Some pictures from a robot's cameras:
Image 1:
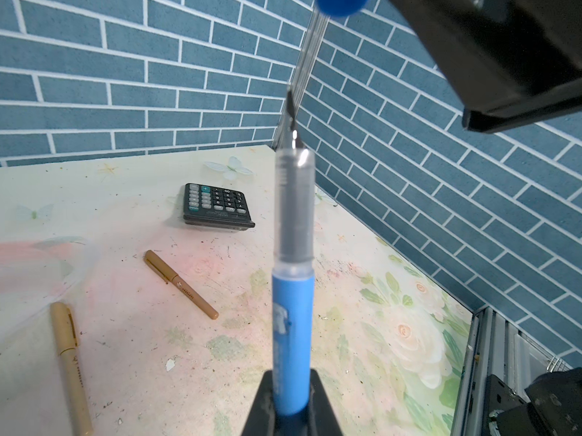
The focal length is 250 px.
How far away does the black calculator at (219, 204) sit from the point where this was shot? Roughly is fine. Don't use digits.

Four hundred sixty-five millimetres.

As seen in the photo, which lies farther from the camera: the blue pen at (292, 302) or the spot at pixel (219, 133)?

The spot at pixel (219, 133).

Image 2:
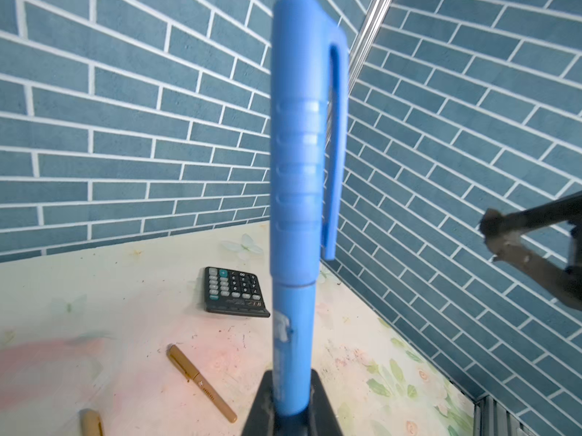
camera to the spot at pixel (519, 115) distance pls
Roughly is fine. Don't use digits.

Five hundred twenty-one millimetres.

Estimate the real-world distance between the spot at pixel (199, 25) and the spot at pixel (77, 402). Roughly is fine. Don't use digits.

Five hundred thirteen millimetres.

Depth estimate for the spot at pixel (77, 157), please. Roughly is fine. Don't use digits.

Three hundred seventy-eight millimetres.

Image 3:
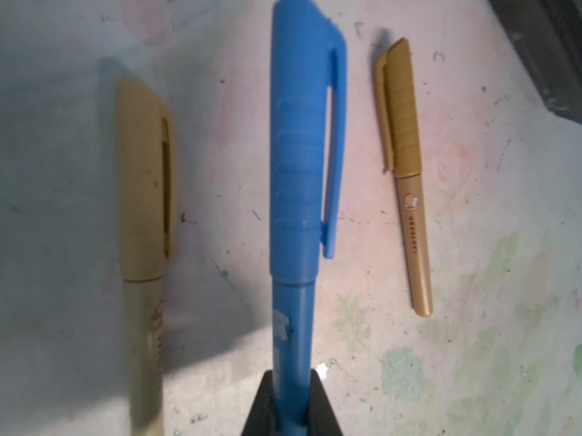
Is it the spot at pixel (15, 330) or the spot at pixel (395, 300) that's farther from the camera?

The spot at pixel (395, 300).

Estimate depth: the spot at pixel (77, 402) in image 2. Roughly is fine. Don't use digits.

Two hundred seventy-six millimetres.

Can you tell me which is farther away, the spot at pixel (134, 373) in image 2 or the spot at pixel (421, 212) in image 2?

The spot at pixel (421, 212) in image 2.

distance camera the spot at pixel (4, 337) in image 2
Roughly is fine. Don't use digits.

Two hundred ninety-seven millimetres.

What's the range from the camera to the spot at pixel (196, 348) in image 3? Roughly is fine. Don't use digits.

Ninety-nine millimetres.

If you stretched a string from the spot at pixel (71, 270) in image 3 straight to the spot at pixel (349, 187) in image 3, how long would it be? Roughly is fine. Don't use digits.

One hundred seventeen millimetres.

